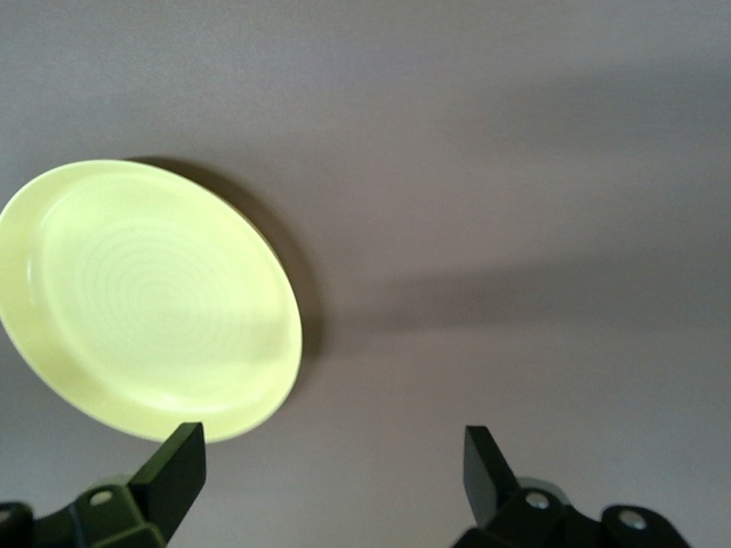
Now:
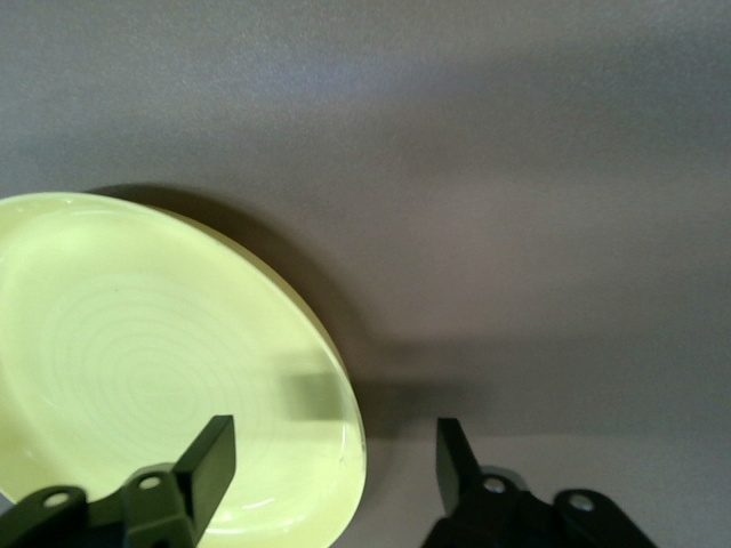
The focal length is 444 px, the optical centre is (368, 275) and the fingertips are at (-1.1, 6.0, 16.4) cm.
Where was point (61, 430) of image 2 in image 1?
[85, 336]
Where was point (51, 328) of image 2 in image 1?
[84, 259]
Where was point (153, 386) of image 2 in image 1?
[156, 300]
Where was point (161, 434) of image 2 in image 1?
[161, 336]
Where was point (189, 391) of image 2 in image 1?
[183, 303]
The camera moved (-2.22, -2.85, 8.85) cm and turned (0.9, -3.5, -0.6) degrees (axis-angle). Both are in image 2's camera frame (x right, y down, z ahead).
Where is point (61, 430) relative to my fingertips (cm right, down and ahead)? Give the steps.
Match in image 1: (85, 336)
Lens distortion: small
Corrected for the turn = (85, 336) rotated by (-0.9, 3.5, 0.6) degrees = (121, 338)
Parallax in y = 338 - 430 = -92 px
Pixels from centre = 338 - 275 = 63 px
Depth = (focal length * move down - pixels from centre * move ahead) / parallax = (444 * (-2.85) - 63 * 8.85) / (-92) = (-1265.4 - 557.55) / (-92) = -1822.95 / (-92) = 19.8 cm
Right of the camera ~ -13.9 cm
Down from the camera ~ 7.1 cm
From the fingertips = (right, down, depth) - fingertips = (-13.9, 7.1, 19.8) - (-1.1, 6.0, 16.4) = (-12.8, 1.1, 3.4) cm
Would closing now pinch that exact spot? no
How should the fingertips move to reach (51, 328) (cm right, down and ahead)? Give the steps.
Match in image 1: (84, 259)
Lens distortion: small
Corrected for the turn = (84, 259) rotated by (-0.9, 3.5, 0.6) degrees = (121, 264)
Parallax in x = 121 - 51 = 70 px
Pixels from centre = 121 - 368 = -247 px
Depth = (focal length * move right - pixels from centre * move ahead) / parallax = (444 * (-2.22) - (-247) * 8.85) / 70 = (-985.68 - (-2185.95)) / 70 = 1200.27 / 70 = 17.1 cm
Right of the camera ~ -12.4 cm
Down from the camera ~ 2.1 cm
From the fingertips = (right, down, depth) - fingertips = (-12.4, 2.1, 17.1) - (-1.1, 6.0, 16.4) = (-11.3, -3.9, 0.7) cm
Would closing now pinch that exact spot? no
